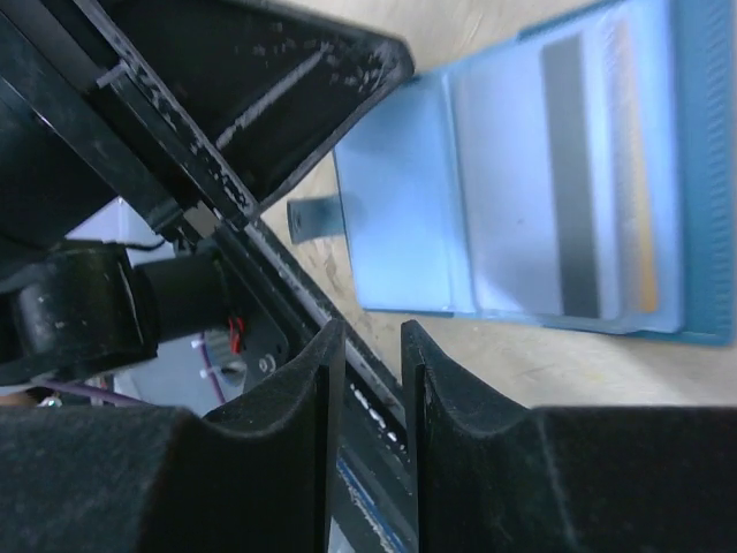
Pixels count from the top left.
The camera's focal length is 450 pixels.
From the camera's viewpoint, is the spot at pixel (422, 100) closer in than the spot at pixel (386, 239)? Answer in JSON. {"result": true}
Looking at this photo, what's the depth of the spot at pixel (527, 144)? [centimetres] Answer in JSON. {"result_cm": 15.0}
Which one is closer up, the spot at pixel (191, 232) or the spot at pixel (395, 28)? Answer in JSON. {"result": "spot at pixel (191, 232)"}
Tell me the distance between the camera and the spot at pixel (565, 157). [centimetres] Answer in JSON. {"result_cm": 14.2}
depth of the spot at pixel (603, 21)
[centimetres] Answer in JSON. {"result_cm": 12.8}
what's the real distance the spot at pixel (527, 144) to the spot at pixel (565, 157)
[centimetres] Answer in JSON. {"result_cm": 1.4}
Distance from the spot at pixel (191, 232) to the spot at pixel (395, 28)? [centimetres] Answer in JSON. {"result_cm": 13.2}
